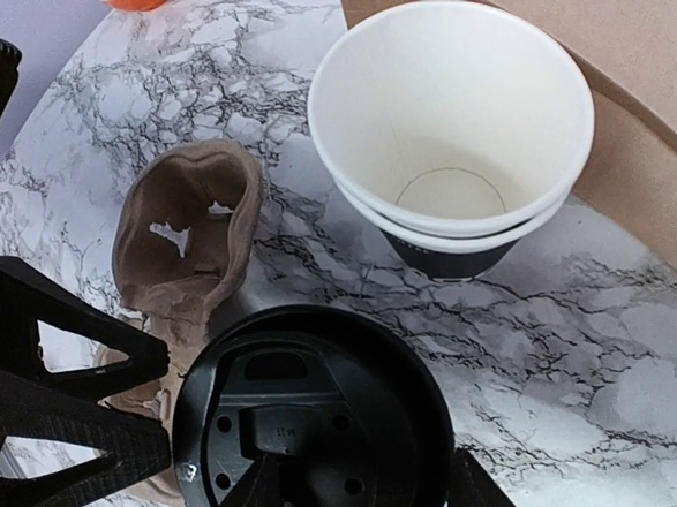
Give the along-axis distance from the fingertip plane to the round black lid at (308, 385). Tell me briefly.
Around 0.015 meters to go.
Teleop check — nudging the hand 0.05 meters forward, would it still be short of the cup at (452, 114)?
yes
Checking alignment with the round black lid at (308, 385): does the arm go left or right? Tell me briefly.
Left.
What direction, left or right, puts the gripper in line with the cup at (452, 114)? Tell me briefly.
From what I can see, right.
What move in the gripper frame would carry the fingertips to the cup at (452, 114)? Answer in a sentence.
Go 0.041 meters to the right, 0.079 meters up and 0.118 meters forward.
